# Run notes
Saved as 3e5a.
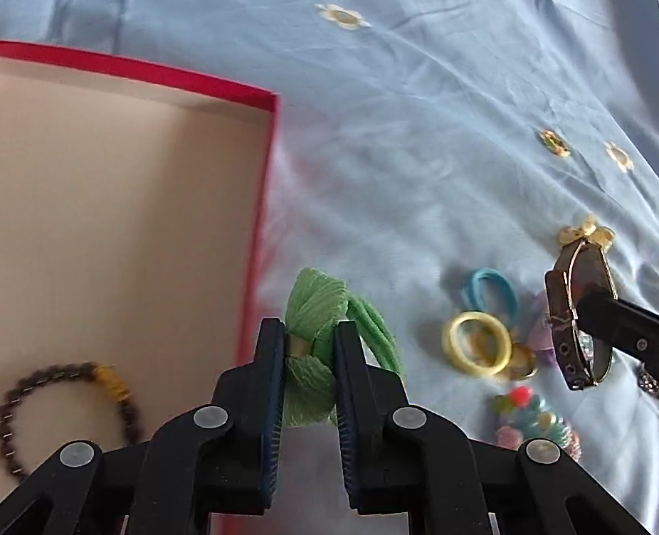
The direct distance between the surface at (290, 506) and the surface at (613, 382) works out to 211mm.
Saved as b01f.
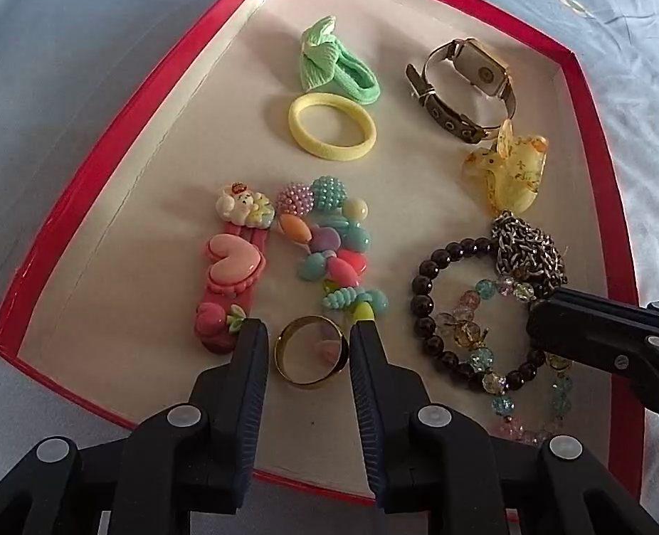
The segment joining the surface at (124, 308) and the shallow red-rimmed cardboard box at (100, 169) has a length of 44mm.
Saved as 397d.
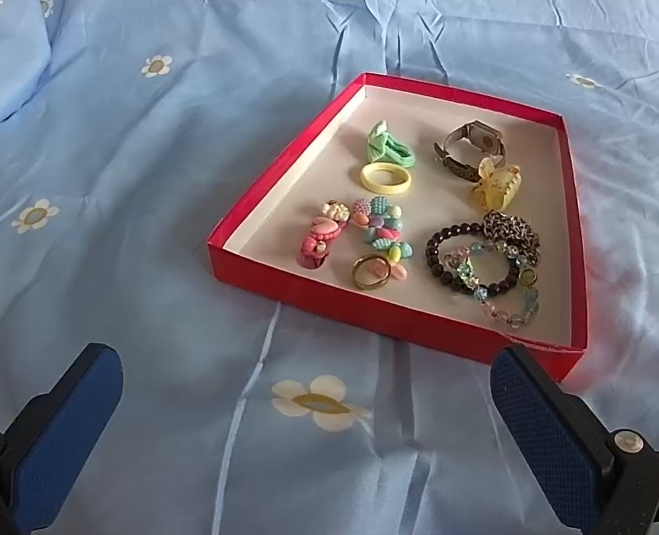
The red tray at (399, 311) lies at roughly 210mm from the camera.
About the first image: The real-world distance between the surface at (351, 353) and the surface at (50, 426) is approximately 131mm.
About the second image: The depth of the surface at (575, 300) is 142mm.
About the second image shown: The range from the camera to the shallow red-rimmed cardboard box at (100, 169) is 120mm.
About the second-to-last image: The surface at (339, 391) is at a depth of 132mm.
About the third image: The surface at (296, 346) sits 222mm from the camera.
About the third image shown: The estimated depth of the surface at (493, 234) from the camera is 278mm.
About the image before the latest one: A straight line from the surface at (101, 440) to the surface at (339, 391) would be 72mm long.
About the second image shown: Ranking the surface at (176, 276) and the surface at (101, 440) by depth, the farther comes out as the surface at (176, 276).
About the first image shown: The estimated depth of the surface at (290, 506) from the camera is 157mm.
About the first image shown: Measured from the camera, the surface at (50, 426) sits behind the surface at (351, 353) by 41mm.
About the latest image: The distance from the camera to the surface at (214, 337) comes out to 221mm.
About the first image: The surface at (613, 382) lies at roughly 233mm from the camera.
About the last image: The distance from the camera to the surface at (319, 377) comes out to 208mm.
